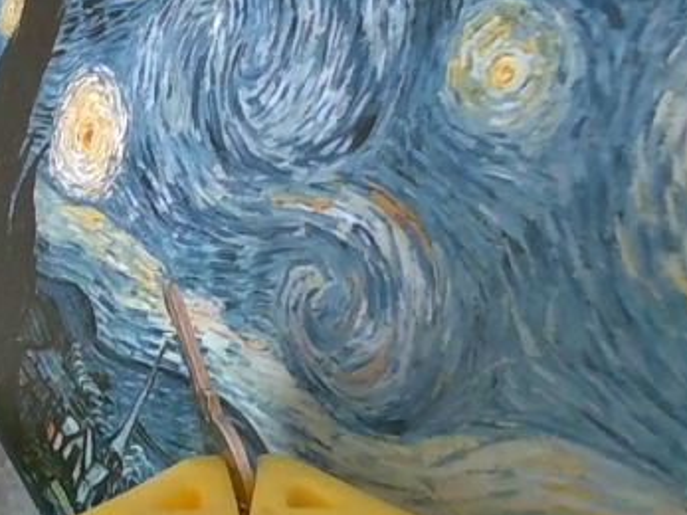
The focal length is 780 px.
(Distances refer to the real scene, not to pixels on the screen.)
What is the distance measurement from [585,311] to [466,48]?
0.031 metres

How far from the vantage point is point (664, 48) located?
0.075 meters

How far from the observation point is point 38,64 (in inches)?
5.46

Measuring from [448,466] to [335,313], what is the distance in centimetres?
2.2

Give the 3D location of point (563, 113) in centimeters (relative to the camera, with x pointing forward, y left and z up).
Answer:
(8.0, -2.2, 1.5)

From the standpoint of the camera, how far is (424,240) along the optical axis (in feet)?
0.293

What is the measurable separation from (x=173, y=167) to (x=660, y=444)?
0.243ft

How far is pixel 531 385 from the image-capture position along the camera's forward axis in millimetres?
81

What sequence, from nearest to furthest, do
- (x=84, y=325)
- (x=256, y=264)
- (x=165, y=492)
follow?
(x=165, y=492)
(x=256, y=264)
(x=84, y=325)

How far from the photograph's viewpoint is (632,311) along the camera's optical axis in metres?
0.076

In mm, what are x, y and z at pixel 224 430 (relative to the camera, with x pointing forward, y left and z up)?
(104, 16, -23)

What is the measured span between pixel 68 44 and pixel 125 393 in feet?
0.207

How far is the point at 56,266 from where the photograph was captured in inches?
5.22

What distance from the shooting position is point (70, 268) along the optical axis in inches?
5.11

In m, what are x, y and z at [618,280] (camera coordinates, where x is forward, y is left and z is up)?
(0.077, -0.026, -0.002)

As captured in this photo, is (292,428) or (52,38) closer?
(292,428)

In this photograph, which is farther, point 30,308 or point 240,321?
point 30,308

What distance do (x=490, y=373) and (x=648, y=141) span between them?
0.028 meters

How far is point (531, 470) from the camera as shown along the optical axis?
0.080 metres

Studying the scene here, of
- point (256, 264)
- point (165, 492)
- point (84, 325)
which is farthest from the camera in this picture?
point (84, 325)

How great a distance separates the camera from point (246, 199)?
0.347 ft

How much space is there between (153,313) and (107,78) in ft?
0.135
